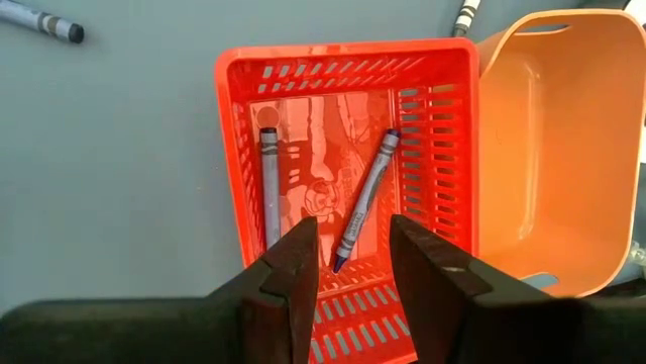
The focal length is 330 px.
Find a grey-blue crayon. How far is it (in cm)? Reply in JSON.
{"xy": [391, 138], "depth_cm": 19.2}
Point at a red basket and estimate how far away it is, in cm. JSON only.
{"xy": [335, 92], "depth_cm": 18.5}
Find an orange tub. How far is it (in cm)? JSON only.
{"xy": [561, 74], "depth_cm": 20.9}
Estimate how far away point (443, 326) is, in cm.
6.9
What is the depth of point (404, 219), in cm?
10.0
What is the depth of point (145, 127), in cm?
16.4
